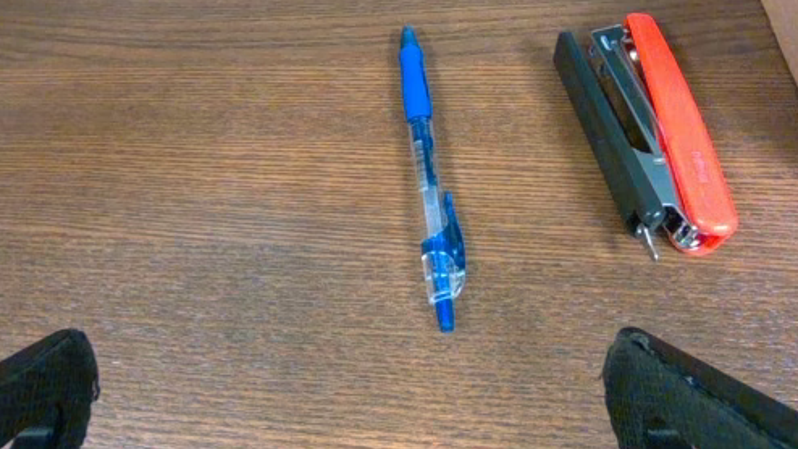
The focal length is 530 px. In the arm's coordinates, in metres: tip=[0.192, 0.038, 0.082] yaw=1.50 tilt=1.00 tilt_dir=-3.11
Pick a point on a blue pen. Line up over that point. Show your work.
Blue pen: pixel (427, 176)
Going straight down, the gripper lands at: (394, 412)
Offset right in the picture ≈ 0.016 m
Offset up in the picture ≈ 0.086 m
Picture right, in the arm's axes = (cos(yaw), sin(yaw)) = (cos(1.50), sin(1.50)) = (0.071, 0.997)
Picture up, in the arm's axes = (-sin(yaw), cos(yaw)) = (-0.997, 0.071)
Move = offset right · picture right + offset up · picture up = 0.016 · (0.071, 0.997) + 0.086 · (-0.997, 0.071) = (-0.085, 0.022) m
New position = tip + move = (0.192, 0.038) + (-0.085, 0.022) = (0.107, 0.060) m
Length of the move = √((-0.085)² + 0.022²) = 0.088 m
Lined up to begin with (within 0.02 m)? 0.088 ≥ 0.02, so no
